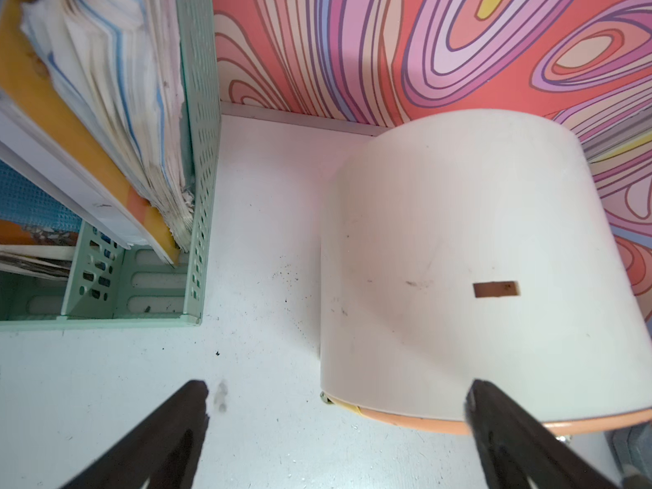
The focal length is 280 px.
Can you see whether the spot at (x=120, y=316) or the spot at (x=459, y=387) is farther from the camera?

The spot at (x=120, y=316).

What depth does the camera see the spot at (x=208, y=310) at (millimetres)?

About 320mm.

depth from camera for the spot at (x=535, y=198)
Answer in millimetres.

About 154mm.

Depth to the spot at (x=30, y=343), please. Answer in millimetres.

About 272mm.

